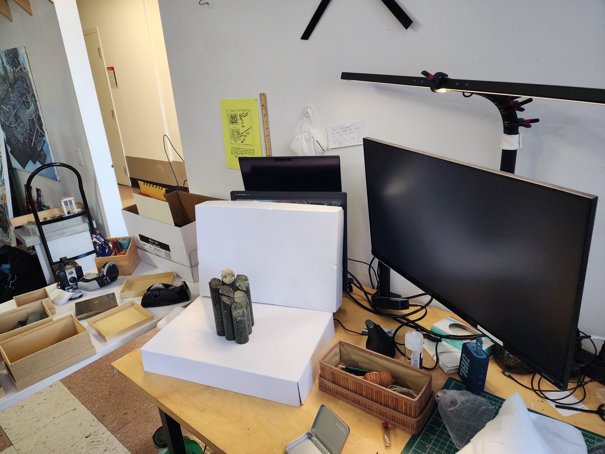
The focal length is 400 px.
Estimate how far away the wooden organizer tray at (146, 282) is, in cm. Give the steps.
Opposite edges: (121, 288), (173, 281)
True size ≈ 19.8 cm
Size in pixels = √((173 - 121)² + (288 - 281)²) = 52 px
Depth = focal length · true size / size in pixels = 400 · 19.8 / 52 = 152.3 cm
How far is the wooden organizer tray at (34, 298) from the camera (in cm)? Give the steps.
Opposite edges: (14, 301), (51, 301)
True size ≈ 12.3 cm
Size in pixels = 51 - 14 = 37 px
Depth = focal length · true size / size in pixels = 400 · 12.3 / 37 = 133.0 cm
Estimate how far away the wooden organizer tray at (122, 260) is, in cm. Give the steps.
Opposite edges: (94, 258), (139, 258)
True size ≈ 18.0 cm
Size in pixels = 139 - 94 = 45 px
Depth = focal length · true size / size in pixels = 400 · 18.0 / 45 = 160.0 cm
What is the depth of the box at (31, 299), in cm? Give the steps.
Opposite edges: (14, 301), (52, 301)
True size ≈ 12.3 cm
Size in pixels = 52 - 14 = 38 px
Depth = focal length · true size / size in pixels = 400 · 12.3 / 38 = 129.5 cm
